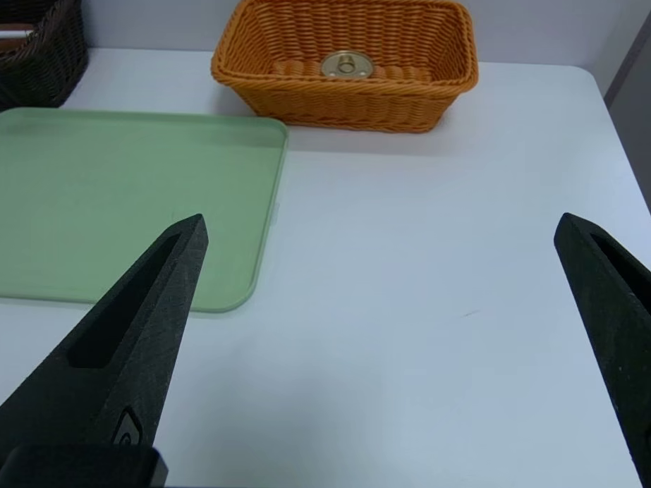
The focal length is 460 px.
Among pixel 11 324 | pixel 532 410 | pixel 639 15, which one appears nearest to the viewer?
pixel 532 410

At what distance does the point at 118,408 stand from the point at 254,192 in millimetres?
444

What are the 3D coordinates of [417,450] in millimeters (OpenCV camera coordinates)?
(70, 158, 345)

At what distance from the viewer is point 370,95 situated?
1.613 feet

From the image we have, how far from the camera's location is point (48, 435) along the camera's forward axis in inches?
2.43

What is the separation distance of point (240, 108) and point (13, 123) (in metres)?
0.287

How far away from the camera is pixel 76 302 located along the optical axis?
0.435 meters

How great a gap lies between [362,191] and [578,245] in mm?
405

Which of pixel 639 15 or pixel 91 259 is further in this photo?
pixel 639 15

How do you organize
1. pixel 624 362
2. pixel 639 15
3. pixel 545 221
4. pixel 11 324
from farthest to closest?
pixel 639 15 > pixel 545 221 > pixel 11 324 > pixel 624 362

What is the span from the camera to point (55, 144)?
0.563 m

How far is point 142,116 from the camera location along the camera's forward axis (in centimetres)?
58.1

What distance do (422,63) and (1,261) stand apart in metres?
0.547

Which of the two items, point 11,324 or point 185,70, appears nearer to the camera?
point 11,324

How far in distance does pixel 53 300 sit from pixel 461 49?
507 millimetres

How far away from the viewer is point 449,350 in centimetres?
39.1

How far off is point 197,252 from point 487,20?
0.625 meters

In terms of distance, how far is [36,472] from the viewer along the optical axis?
56mm

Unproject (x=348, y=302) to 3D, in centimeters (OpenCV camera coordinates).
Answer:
(2.1, 5.4, 42.3)

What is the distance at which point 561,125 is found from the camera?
0.559 meters

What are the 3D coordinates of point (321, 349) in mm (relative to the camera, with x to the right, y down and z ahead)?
(-3, 92, 397)

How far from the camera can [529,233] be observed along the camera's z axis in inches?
18.20

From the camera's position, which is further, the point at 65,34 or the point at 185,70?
the point at 185,70
